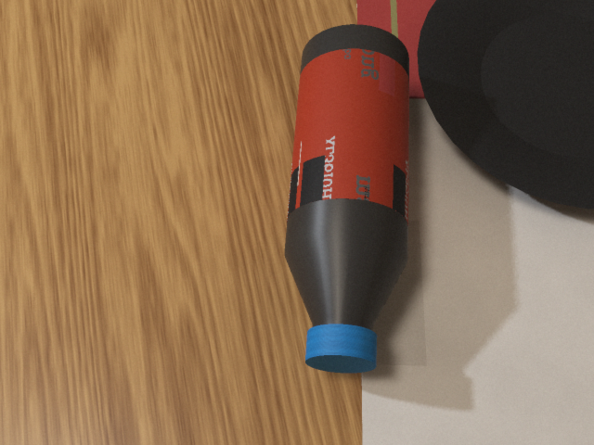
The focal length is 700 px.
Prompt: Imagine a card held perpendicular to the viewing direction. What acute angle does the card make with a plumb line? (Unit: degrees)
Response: 65

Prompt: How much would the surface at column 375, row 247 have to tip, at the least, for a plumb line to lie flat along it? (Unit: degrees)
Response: 55

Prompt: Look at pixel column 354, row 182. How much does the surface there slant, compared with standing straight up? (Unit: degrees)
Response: 88

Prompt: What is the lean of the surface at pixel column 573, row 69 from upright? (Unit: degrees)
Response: 90

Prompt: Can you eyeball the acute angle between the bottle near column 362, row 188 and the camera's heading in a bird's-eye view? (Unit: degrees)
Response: 4

